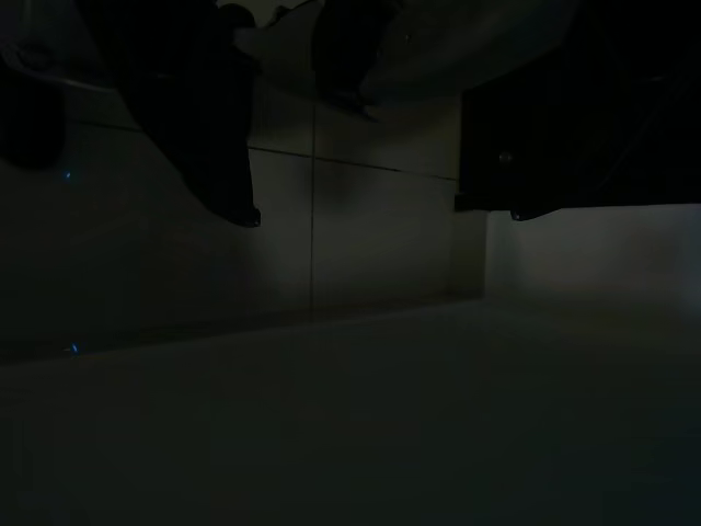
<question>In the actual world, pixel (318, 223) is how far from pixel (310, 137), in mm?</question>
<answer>135 millimetres</answer>
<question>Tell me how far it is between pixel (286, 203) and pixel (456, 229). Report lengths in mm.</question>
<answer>381 millimetres</answer>
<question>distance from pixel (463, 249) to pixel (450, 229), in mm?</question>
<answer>48 millimetres</answer>
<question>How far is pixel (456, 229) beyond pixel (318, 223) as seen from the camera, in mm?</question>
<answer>180 millimetres</answer>
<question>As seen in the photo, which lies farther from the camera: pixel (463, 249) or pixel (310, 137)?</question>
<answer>pixel (463, 249)</answer>
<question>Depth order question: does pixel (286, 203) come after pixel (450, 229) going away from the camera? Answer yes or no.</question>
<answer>no</answer>
